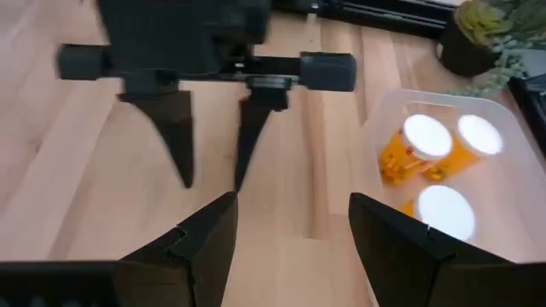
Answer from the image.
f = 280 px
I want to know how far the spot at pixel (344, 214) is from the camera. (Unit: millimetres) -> Around 272 millimetres
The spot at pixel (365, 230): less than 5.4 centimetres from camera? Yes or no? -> No
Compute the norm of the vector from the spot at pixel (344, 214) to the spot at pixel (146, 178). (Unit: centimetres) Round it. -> Around 19 centimetres
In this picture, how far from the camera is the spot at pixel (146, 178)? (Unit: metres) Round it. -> Around 0.26 metres
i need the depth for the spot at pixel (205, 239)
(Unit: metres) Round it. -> Around 0.07 metres
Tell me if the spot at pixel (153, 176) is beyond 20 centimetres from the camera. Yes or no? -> Yes
